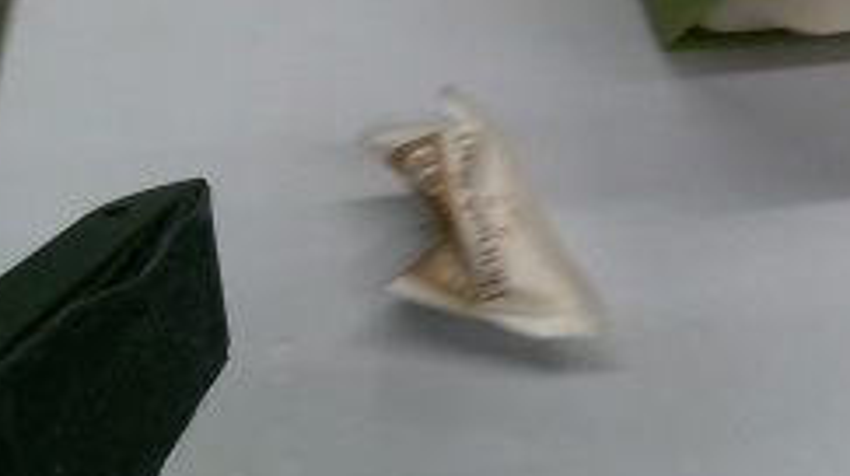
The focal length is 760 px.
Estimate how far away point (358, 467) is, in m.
0.15
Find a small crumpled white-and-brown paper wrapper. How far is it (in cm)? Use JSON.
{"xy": [484, 225], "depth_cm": 16.1}
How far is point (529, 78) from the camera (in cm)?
21.3
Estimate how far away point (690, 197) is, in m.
0.20
